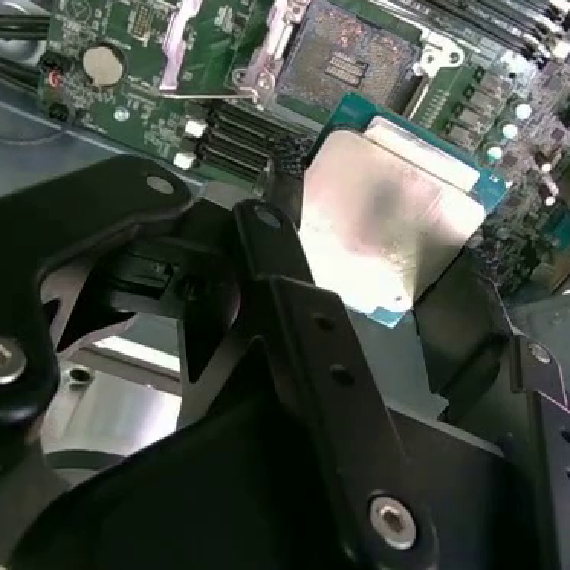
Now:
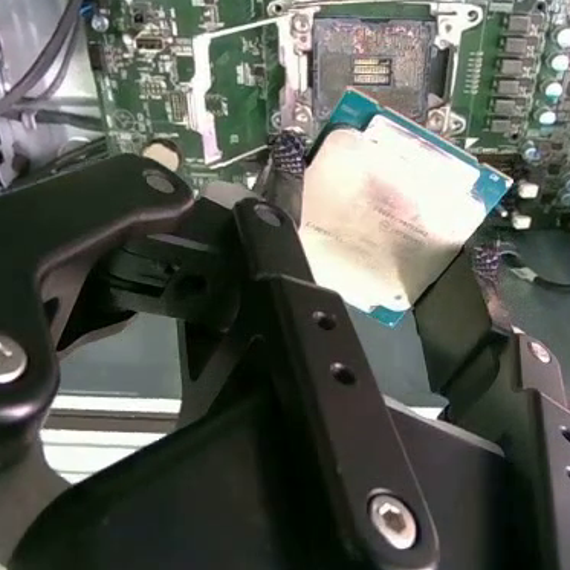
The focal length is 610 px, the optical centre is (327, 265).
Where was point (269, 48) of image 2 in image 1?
[259, 3]
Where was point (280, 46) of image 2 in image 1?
[273, 7]
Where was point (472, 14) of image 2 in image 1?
[455, 56]
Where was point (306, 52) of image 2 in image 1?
[294, 24]
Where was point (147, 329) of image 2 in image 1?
hidden
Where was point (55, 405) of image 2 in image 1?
out of view
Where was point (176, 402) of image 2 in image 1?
hidden
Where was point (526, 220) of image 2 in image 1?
hidden
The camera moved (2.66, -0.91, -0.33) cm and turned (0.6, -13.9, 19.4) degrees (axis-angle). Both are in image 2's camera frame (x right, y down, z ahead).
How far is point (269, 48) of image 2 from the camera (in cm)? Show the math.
In image 1: (259, 3)
Lens distortion: small
With the camera's turn undone = (259, 3) rotated by (-0.6, 13.9, -19.4) degrees = (324, 26)
Parallax in x = 324 − 269 = 55 px
Pixels from centre = 324 − 327 = -3 px
Depth = (focal length × move right − pixels from centre × move ahead) ÷ parallax = (610 × 2.66 − (-3) × (-0.33)) ÷ 55 = (1622.6 − 0.99) ÷ 55 = 1621.61 ÷ 55 = 29.5 cm
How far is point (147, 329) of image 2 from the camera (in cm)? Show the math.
In image 1: hidden, so can't triangulate
Estimated depth ≈ 28.2 cm
